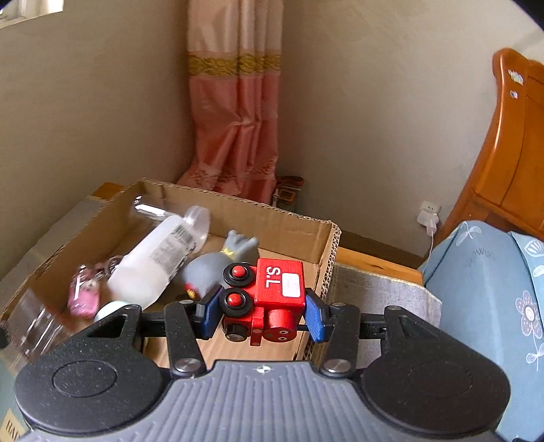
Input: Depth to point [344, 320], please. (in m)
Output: 0.083 m.
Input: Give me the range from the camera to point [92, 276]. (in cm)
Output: 21.4 cm.
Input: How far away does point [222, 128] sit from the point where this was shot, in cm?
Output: 63.1 cm.
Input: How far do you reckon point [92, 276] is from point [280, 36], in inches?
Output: 26.9 in.
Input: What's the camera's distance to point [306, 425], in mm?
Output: 38 mm.
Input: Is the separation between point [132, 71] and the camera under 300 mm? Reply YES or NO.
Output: NO.
